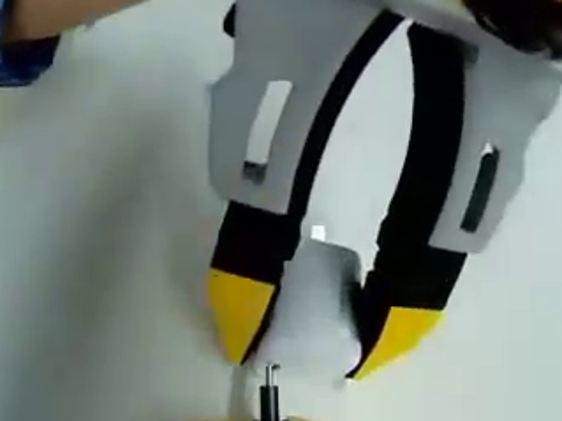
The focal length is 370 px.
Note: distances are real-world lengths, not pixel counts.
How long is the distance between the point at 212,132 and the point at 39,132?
175 millimetres

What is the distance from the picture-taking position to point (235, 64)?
0.285 feet

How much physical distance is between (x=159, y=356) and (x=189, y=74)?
214mm

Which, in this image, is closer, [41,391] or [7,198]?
[41,391]

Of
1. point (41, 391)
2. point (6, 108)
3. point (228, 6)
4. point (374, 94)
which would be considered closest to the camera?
point (41, 391)

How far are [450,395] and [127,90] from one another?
0.277 meters

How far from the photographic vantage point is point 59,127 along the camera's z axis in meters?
0.207

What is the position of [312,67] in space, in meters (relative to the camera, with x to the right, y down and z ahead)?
(0.008, -0.035, 0.086)

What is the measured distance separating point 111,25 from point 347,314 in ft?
1.152

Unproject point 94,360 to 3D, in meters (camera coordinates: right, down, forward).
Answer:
(-0.075, 0.058, 0.127)

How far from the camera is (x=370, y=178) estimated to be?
23.4 cm

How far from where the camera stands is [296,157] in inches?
3.88

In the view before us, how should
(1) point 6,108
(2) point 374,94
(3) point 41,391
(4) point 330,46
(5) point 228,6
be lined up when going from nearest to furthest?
1. (4) point 330,46
2. (3) point 41,391
3. (1) point 6,108
4. (2) point 374,94
5. (5) point 228,6

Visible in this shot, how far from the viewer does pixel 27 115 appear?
0.210 m

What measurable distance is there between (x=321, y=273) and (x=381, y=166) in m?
0.133

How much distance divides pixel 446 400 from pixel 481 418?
0.082ft

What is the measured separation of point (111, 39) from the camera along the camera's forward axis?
294 millimetres

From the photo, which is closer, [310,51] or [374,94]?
[310,51]

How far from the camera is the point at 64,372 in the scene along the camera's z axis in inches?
4.73

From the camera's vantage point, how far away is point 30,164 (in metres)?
0.183

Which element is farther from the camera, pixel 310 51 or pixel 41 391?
pixel 41 391

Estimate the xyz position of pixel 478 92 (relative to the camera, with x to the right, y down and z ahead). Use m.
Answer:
(0.051, -0.032, 0.084)

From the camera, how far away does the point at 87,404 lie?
0.377ft
